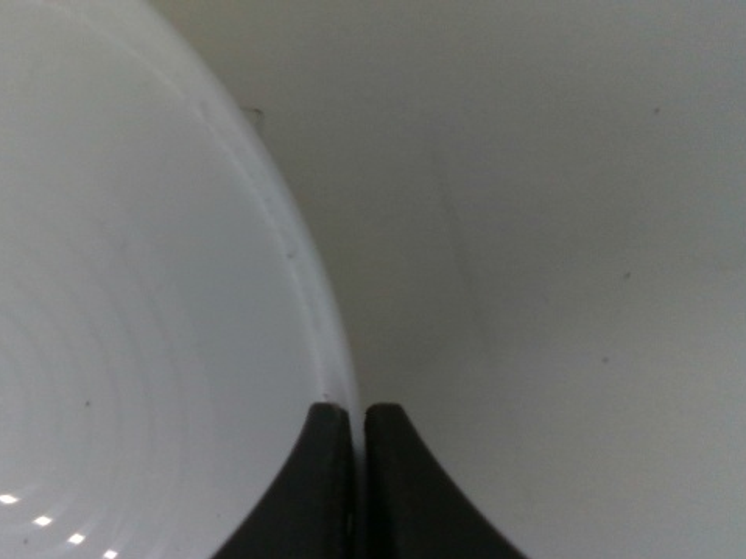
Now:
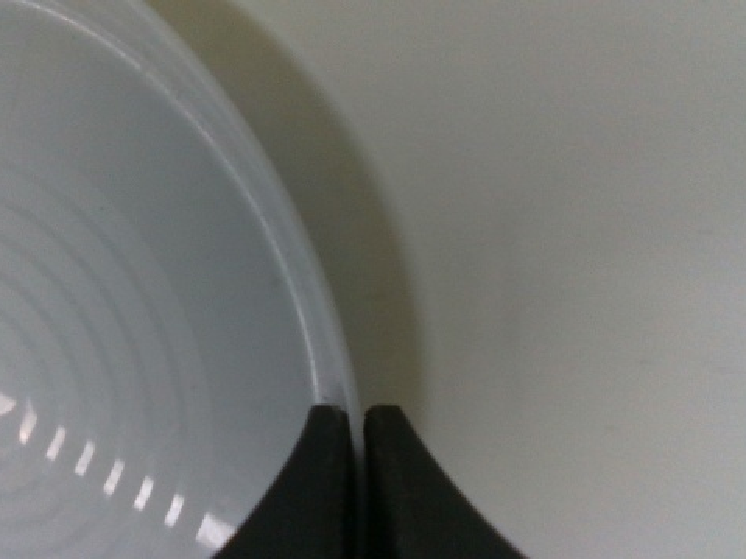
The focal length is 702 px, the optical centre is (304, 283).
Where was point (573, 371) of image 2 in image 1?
[544, 298]
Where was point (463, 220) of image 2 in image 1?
[383, 149]
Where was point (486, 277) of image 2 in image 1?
[423, 210]
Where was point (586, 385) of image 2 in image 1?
[561, 312]
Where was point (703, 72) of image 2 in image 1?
out of view
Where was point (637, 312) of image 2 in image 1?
[603, 214]
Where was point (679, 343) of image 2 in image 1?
[660, 241]
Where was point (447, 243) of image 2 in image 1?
[372, 180]
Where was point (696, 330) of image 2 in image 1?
[677, 222]
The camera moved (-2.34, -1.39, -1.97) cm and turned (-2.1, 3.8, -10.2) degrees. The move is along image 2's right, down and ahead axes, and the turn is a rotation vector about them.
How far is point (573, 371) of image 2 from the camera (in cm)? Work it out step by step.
In image 1: (544, 298)
Lens distortion: small
Without the rotation = (544, 298) rotated by (2.1, -3.8, 10.2) degrees = (489, 310)
Disparity in x = 489 − 573 = -84 px
Pixels from centre = 489 − 304 = 185 px
Depth = (focal length × move right − pixels from centre × move ahead) / disparity = (702 × (-2.34) − 185 × (-1.97)) / (-84) = (-1642.68 − (-364.45)) / (-84) = -1278.23 / (-84) = 15.2 cm
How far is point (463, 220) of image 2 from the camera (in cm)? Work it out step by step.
In image 1: (383, 149)
Lens distortion: small
Without the rotation = (383, 149) rotated by (2.1, -3.8, 10.2) degrees = (362, 135)
Disparity in x = 362 − 463 = -101 px
Pixels from centre = 362 − 304 = 58 px
Depth = (focal length × move right − pixels from centre × move ahead) / disparity = (702 × (-2.34) − 58 × (-1.97)) / (-101) = (-1642.68 − (-114.26)) / (-101) = -1528.42 / (-101) = 15.1 cm
